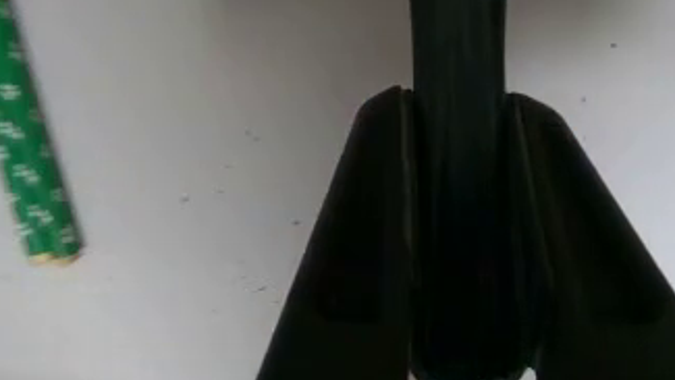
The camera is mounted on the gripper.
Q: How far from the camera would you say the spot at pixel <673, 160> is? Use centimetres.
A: 17.9 centimetres
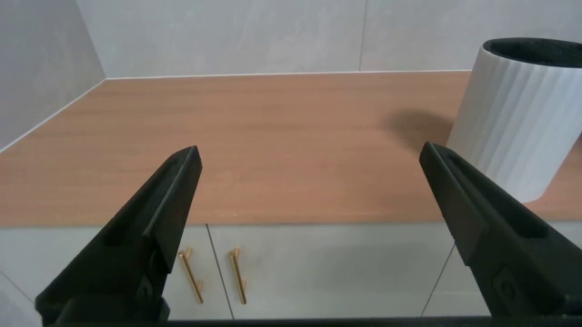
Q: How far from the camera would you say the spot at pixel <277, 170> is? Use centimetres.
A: 49.9 centimetres
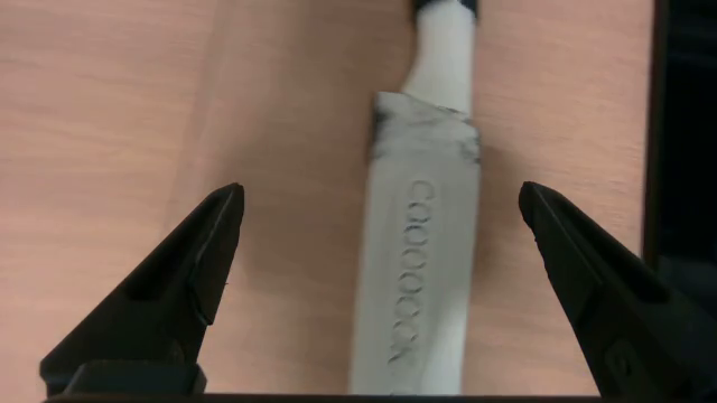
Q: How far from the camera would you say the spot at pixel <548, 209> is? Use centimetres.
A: 10.7 centimetres
